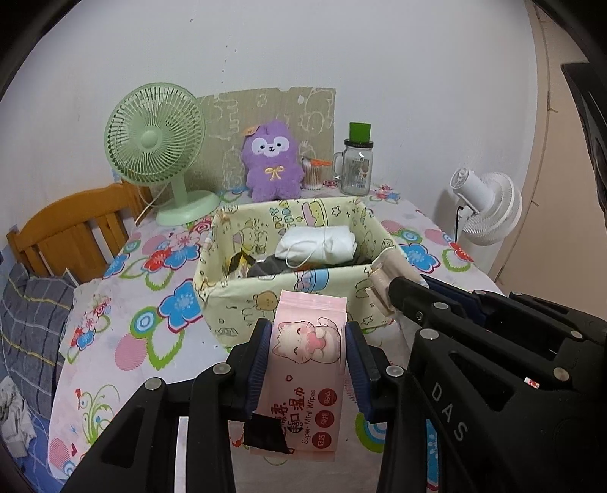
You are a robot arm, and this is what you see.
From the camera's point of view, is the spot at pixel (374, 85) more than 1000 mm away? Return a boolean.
False
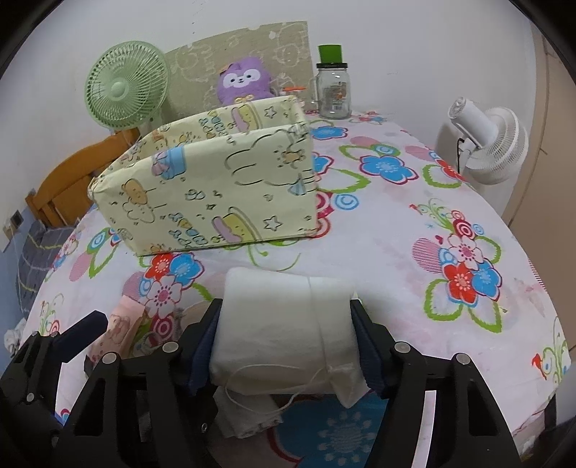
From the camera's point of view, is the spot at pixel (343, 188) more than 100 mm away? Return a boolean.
True
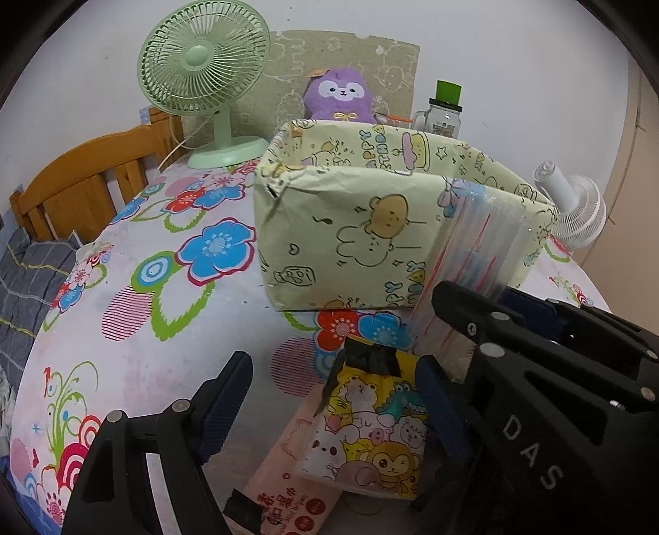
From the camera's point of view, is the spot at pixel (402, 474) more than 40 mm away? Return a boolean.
True
